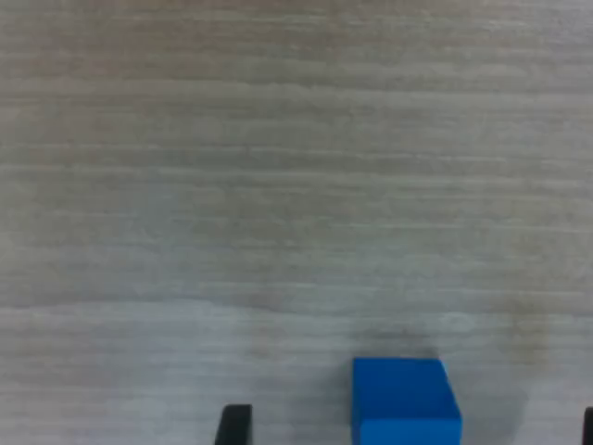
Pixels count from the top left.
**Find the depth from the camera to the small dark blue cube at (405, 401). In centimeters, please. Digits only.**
14.6

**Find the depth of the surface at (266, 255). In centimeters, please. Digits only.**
15.2

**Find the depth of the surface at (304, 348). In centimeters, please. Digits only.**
16.3

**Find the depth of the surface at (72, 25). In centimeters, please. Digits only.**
13.2

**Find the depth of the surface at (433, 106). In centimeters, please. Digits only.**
13.7

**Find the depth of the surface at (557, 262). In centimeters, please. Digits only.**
15.2

